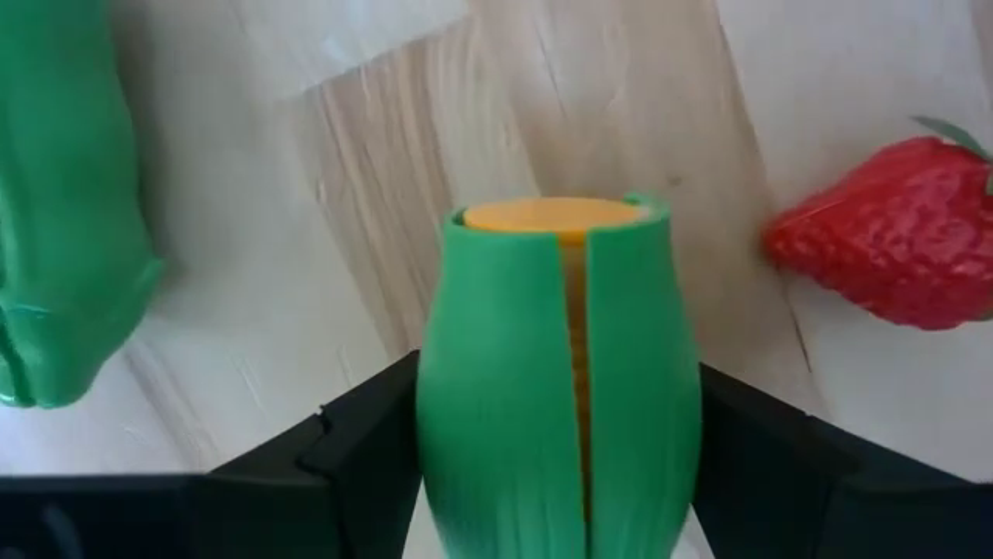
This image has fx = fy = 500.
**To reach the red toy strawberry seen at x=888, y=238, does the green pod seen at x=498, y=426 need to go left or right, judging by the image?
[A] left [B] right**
B

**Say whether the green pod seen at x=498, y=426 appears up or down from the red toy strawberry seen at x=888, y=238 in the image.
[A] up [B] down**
B

